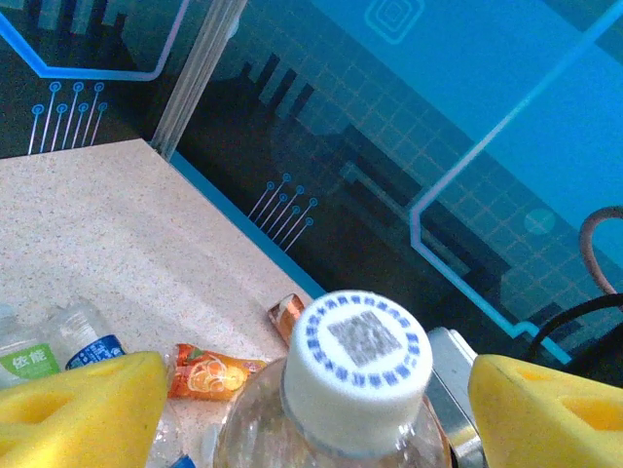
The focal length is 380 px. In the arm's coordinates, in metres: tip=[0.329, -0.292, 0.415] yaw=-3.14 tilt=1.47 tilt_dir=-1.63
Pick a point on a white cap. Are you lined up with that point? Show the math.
White cap: at (329, 380)
Spot straight below the gripper: (316, 372)
Gap right in the picture ≈ -0.008 m (measured parallel to the ground, though from here the point appears right of the landing spot)
Gap up in the picture ≈ -0.015 m
Picture right, in the arm's axes = (cos(yaw), sin(yaw)) = (cos(-3.14), sin(-3.14)) = (-1.000, -0.002)
Picture up, in the arm's axes = (-sin(yaw), cos(yaw)) = (0.002, -1.000)
Move = gap right × picture right + gap up × picture up = -0.008 × (-1.000, -0.002) + (-0.015) × (0.002, -1.000) = (0.008, 0.015) m
Goal = tip + move = (0.329, -0.292) + (0.008, 0.015) = (0.337, -0.277) m
Distance to move = √(0.008² + 0.015²) = 0.017 m
Lined up (within 0.02 m)? 0.017 < 0.02, so yes
